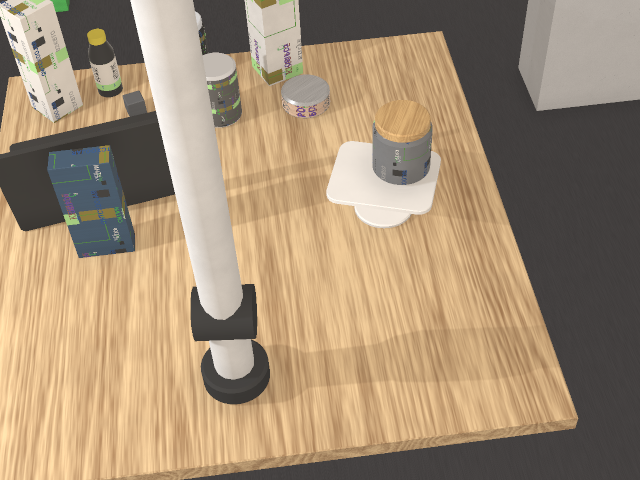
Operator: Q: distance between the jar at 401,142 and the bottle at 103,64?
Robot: Close to 0.60 meters.
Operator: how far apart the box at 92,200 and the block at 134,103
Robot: Close to 0.33 meters.
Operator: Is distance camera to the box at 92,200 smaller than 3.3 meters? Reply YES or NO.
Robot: YES
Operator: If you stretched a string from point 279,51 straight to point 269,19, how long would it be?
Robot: About 0.07 meters apart.
